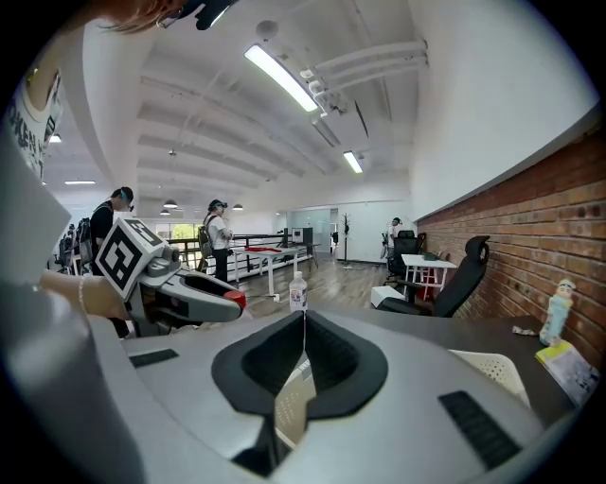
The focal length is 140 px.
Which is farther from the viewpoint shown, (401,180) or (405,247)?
(401,180)

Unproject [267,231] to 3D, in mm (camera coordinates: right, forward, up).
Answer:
(-1513, 5653, 387)

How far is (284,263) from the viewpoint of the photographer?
4813 mm

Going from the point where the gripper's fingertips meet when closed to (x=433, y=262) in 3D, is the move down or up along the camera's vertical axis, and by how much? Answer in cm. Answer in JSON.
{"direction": "down", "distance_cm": 21.7}

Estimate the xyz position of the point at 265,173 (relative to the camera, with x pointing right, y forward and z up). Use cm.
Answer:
(-159.6, 537.8, 273.3)

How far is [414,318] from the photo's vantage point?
47.3 cm

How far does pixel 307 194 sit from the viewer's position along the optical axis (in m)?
5.75

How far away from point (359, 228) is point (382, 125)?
3223 millimetres

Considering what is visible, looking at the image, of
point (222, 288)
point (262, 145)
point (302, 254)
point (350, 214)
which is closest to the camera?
point (222, 288)

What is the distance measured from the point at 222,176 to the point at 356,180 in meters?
5.13

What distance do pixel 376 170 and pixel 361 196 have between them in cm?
104.6

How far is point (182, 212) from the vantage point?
185.75 inches

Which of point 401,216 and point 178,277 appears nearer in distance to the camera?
point 178,277

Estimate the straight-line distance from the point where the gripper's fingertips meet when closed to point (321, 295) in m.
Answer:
2.59

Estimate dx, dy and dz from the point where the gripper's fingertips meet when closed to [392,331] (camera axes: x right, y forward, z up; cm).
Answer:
(32.5, 31.4, -27.7)

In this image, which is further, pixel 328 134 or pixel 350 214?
pixel 350 214

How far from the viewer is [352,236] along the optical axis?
4899mm

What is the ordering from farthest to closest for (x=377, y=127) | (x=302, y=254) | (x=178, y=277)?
(x=302, y=254), (x=377, y=127), (x=178, y=277)

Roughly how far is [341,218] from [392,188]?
2034 millimetres

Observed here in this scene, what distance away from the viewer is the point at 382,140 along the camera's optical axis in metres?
2.64

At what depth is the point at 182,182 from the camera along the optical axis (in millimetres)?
4569

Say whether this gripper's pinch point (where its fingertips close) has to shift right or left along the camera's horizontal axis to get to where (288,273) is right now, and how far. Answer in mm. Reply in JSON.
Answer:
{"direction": "left", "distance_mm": 454}

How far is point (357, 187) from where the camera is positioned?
4.72m

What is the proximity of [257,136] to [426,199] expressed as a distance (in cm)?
412.1

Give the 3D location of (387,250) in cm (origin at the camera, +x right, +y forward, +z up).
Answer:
(246.1, 390.8, -27.9)

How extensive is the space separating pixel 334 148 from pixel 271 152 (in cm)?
198.3

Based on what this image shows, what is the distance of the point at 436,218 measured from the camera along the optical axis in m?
1.88
